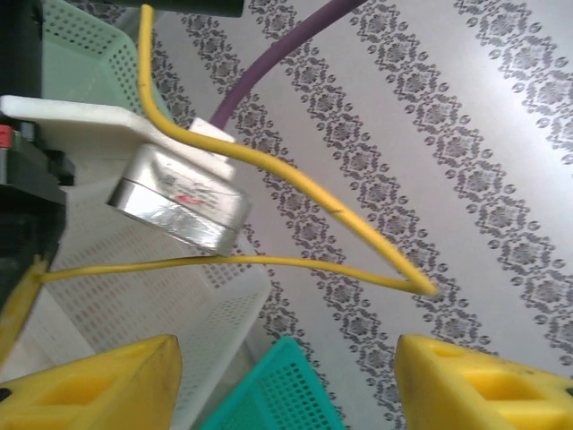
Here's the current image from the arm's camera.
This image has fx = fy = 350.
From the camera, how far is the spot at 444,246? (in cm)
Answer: 53.4 centimeters
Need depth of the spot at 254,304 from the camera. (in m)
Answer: 0.549 meters
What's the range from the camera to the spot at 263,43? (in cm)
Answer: 64.8 centimeters
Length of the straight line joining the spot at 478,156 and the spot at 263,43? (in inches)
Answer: 16.6 inches
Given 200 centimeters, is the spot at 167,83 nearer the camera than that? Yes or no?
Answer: yes
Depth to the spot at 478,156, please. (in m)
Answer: 0.515 meters
